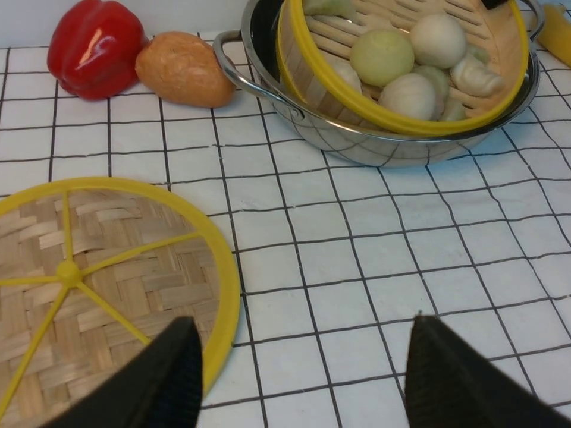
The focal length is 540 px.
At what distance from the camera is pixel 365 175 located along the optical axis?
1.587ft

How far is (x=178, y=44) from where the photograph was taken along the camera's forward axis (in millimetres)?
480

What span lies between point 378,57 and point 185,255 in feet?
0.80

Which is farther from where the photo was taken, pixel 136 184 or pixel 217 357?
pixel 136 184

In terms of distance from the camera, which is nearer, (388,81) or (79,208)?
(79,208)

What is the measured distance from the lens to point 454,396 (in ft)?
0.29

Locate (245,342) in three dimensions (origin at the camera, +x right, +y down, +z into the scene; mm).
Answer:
(-28, 90, 375)

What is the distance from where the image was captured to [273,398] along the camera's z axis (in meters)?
0.35

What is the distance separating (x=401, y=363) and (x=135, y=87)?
35.5 cm

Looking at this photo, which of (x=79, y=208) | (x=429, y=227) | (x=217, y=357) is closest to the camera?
(x=217, y=357)

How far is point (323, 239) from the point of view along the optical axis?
17.15 inches

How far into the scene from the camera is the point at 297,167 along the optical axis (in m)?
0.48

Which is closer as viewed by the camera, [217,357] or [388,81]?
[217,357]

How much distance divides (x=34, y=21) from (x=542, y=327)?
21.20 inches

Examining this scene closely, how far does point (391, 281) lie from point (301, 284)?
0.07m

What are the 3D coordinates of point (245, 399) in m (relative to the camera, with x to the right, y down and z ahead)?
(-0.026, 0.122, 0.351)

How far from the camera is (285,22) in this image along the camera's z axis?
1.518 ft

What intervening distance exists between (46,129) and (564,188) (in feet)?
1.55

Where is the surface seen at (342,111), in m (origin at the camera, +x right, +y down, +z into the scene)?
(0.047, -0.084, 0.440)

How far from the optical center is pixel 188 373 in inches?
4.08

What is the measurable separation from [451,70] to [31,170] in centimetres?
37.9

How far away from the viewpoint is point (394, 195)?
47.2 centimetres

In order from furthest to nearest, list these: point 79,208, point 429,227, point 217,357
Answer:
point 429,227
point 79,208
point 217,357
